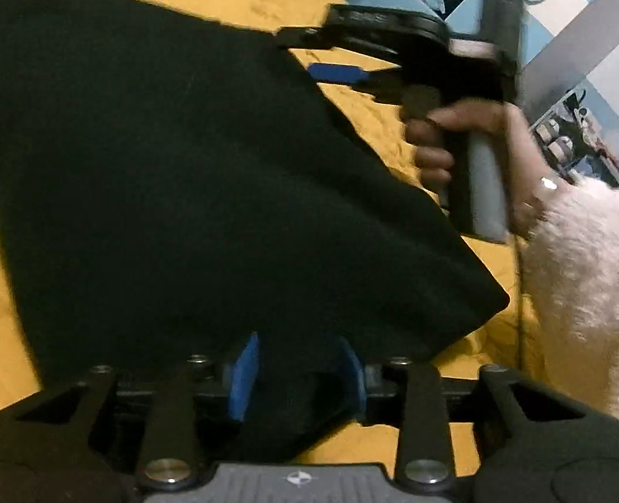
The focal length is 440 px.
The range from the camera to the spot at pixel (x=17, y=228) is 17.2 centimetres.
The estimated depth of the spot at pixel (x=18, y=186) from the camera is 18.0 centimetres.
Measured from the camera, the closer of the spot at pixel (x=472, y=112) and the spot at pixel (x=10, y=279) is the spot at pixel (x=10, y=279).
